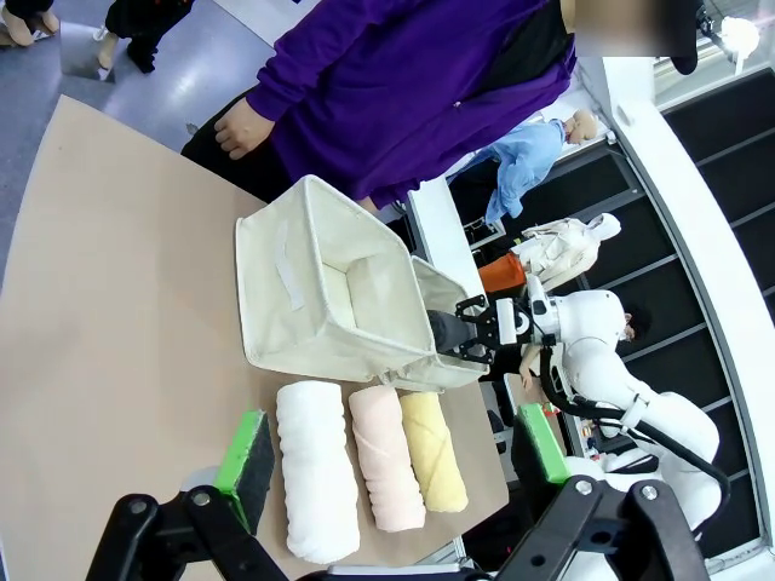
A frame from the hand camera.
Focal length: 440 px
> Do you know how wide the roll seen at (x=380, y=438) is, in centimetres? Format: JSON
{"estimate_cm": 7.2}
